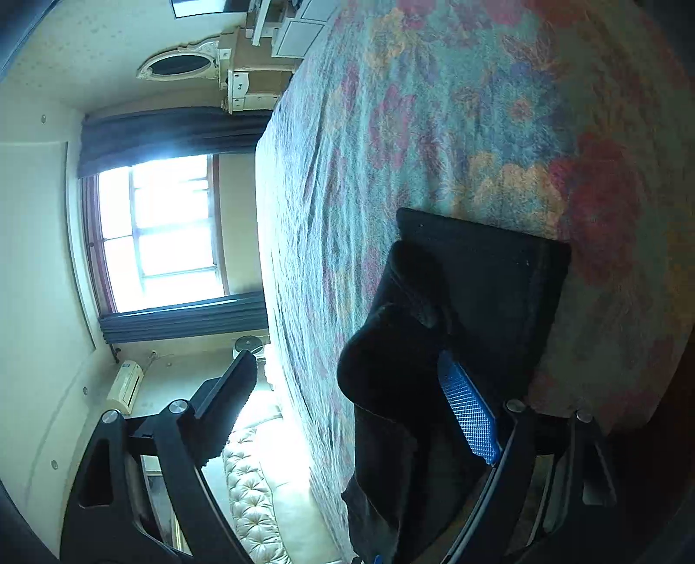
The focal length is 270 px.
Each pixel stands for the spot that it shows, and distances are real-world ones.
From the point at column 191, row 222 to the point at column 179, row 204 it is 0.28 meters.
Of the pair the point at column 243, row 196 and the point at column 266, row 188, the one farther out is the point at column 243, row 196.
From the lens, the point at column 169, row 120 is about 2.06 meters away.
Seen from the camera, the point at column 179, row 204 lies at a depth of 2.65 meters.
The real-world distance between the point at column 533, row 278 and the point at column 266, row 188 is approximately 1.13 meters.
